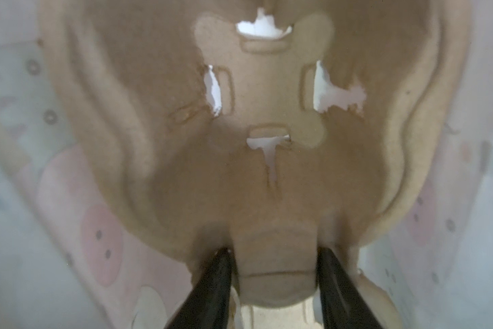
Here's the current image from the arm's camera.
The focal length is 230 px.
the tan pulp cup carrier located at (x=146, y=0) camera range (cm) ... 7.0
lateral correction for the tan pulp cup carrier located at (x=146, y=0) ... left
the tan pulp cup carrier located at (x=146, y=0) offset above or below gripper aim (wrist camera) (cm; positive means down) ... -9.0
